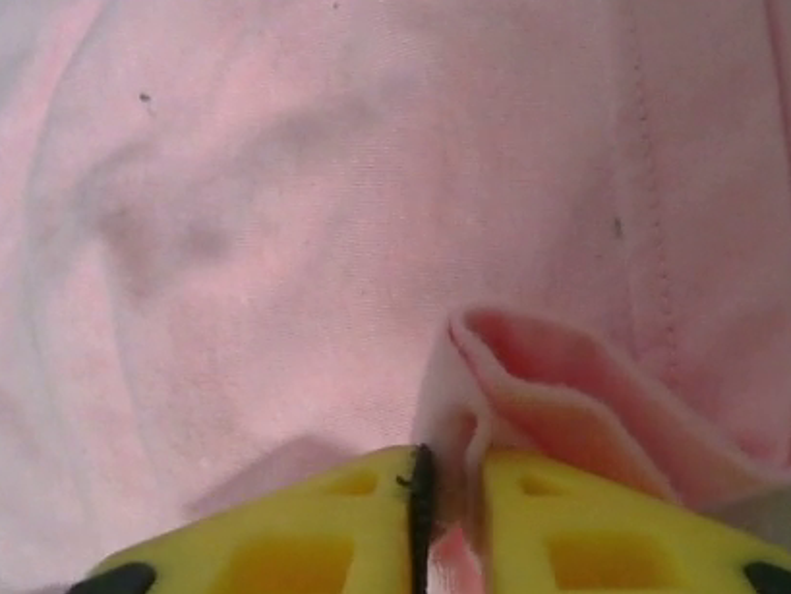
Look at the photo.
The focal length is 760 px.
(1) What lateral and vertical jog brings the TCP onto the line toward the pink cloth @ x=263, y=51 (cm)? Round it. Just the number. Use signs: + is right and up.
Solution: -4, +3
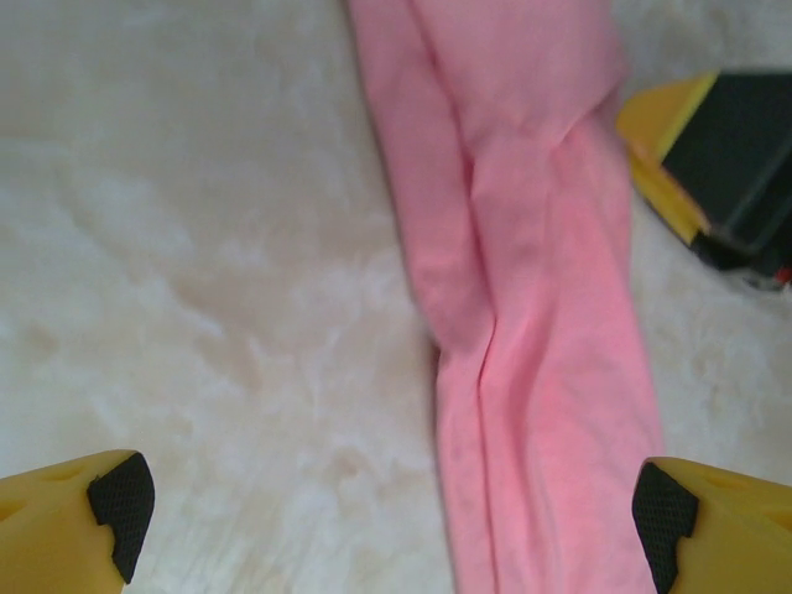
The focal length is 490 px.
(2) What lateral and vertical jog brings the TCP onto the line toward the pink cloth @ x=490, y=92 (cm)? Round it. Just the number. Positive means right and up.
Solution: +5, +6
